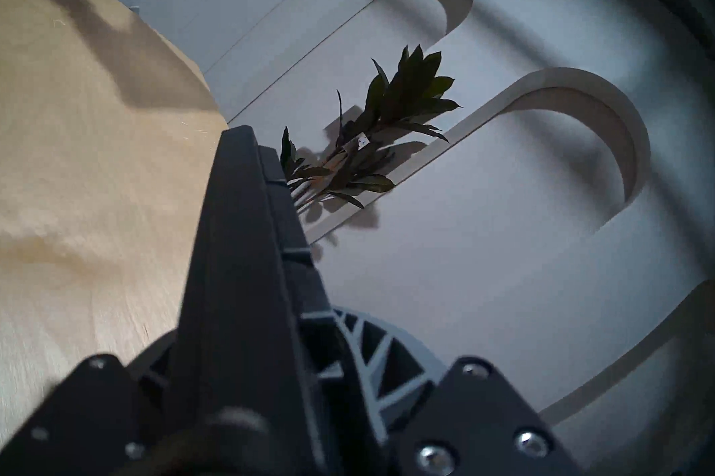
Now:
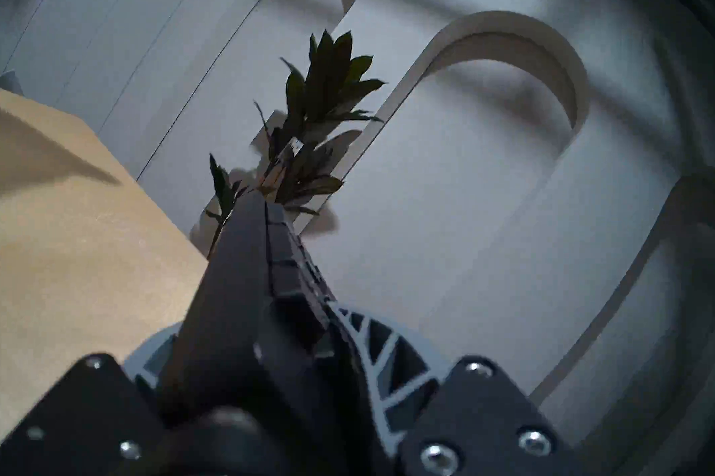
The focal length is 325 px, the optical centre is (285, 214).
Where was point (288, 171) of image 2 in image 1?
[349, 162]
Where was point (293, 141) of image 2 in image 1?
[361, 136]
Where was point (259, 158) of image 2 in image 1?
[327, 143]
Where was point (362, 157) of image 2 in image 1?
[422, 169]
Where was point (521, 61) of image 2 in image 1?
[597, 126]
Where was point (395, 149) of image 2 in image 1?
[454, 171]
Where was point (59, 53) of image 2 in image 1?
[182, 3]
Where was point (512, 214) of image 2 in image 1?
[543, 264]
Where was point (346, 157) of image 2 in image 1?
[405, 164]
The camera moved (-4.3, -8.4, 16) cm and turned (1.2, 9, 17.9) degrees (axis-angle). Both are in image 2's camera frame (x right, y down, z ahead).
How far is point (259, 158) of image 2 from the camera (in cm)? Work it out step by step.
Same point in image 1: (327, 143)
Lens distortion: small
With the camera's turn undone = (327, 143) rotated by (-1.2, -9, -17.9) degrees = (254, 149)
Shift in y = 149 - 158 = -9 px, too small to triangulate
Estimated depth ≈ 178.0 cm
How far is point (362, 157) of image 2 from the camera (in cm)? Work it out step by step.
Same point in image 1: (422, 169)
Lens distortion: small
With the camera's turn undone = (422, 169) rotated by (-1.2, -9, -17.9) degrees = (348, 148)
Shift in x = 348 - 362 = -14 px
Pixels from centre = 348 - 285 = 63 px
Depth = (focal length × move right - pixels from centre × move ahead) / shift = (325 × (-4.3) - 63 × 16) / (-14) = (-1397.5 - 1008) / (-14) = -2405.5 / (-14) = 171.8 cm
